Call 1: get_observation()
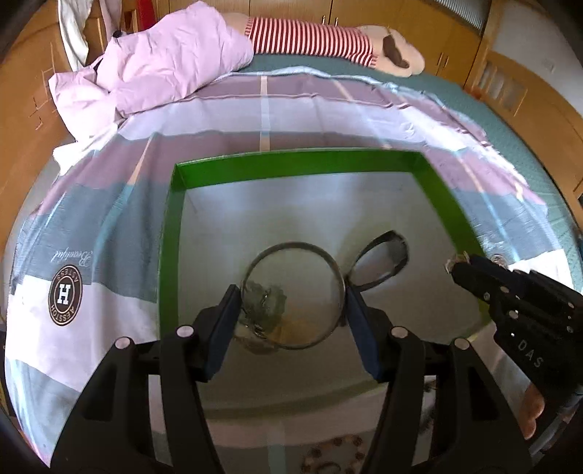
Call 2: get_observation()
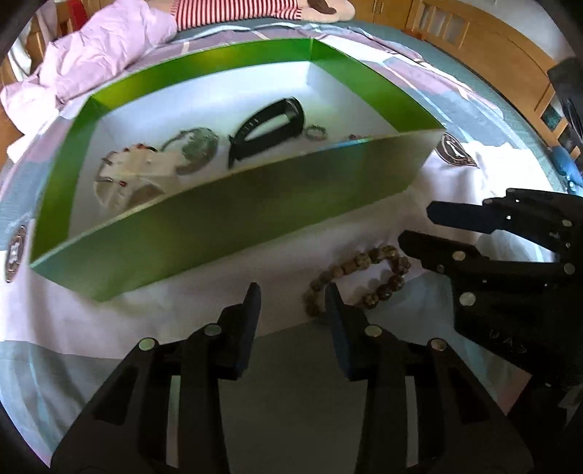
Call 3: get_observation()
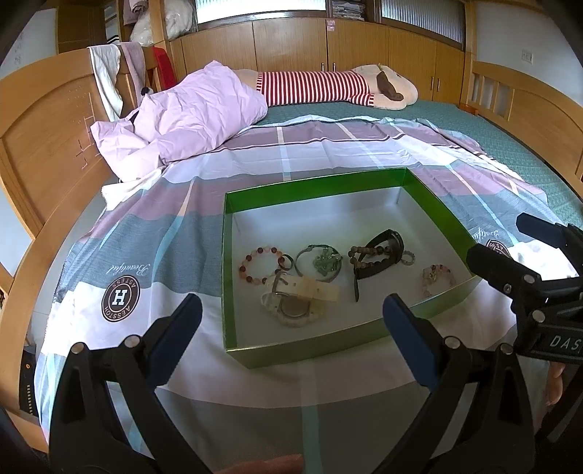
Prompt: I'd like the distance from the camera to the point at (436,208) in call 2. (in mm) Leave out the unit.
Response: 131

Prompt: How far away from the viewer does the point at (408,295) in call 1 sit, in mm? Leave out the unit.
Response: 200

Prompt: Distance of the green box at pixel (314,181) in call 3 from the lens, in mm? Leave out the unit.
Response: 291

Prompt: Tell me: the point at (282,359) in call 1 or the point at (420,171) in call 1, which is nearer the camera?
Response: point at (282,359) in call 1

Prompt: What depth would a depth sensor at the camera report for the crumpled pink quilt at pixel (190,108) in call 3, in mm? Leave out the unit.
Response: 505

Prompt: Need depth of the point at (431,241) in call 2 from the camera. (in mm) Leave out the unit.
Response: 106

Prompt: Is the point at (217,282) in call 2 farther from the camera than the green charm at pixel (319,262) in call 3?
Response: No

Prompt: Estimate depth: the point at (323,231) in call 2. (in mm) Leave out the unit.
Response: 150

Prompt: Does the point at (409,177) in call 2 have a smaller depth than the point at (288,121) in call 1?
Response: Yes

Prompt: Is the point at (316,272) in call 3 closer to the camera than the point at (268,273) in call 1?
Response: No

